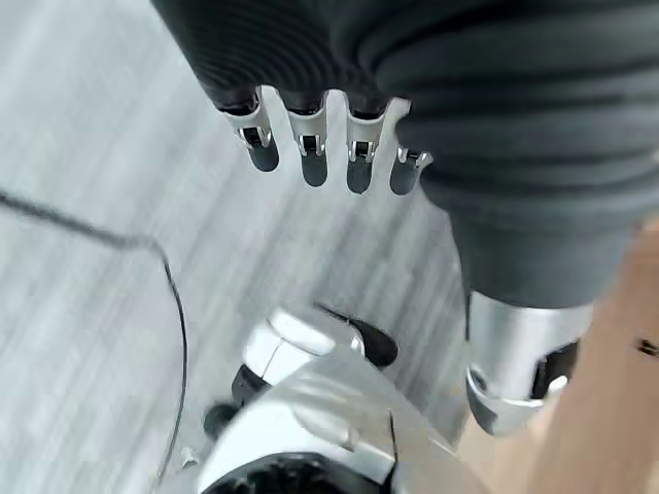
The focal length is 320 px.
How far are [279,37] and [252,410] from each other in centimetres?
14.4

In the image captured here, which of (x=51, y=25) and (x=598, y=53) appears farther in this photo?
(x=51, y=25)

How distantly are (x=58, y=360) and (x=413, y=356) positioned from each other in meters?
0.65

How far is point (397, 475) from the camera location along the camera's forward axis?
12.2 cm

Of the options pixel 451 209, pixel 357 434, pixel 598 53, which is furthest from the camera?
pixel 357 434

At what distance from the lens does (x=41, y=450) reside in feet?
1.84

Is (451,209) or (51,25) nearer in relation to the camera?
(451,209)

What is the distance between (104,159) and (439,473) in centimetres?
70.9

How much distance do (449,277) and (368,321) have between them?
0.20 m

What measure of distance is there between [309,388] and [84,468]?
0.67 metres

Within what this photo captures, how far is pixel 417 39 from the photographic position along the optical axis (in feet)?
0.16

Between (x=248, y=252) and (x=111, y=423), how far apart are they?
388 mm

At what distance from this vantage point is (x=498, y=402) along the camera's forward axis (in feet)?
0.26

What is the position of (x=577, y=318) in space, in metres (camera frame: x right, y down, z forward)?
(0.046, 0.010, 0.062)

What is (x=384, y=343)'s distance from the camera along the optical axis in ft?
1.94

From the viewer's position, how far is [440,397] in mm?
659

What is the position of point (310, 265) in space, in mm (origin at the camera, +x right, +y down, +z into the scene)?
(-52, 0, 635)

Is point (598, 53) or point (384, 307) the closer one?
point (598, 53)

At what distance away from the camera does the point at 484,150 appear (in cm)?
5.2

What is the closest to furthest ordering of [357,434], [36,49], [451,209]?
[451,209]
[357,434]
[36,49]

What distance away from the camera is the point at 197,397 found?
59.9cm

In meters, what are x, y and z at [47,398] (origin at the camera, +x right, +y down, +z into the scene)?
(-0.508, 0.235, 0.567)

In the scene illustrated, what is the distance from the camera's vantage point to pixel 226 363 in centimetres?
60.7
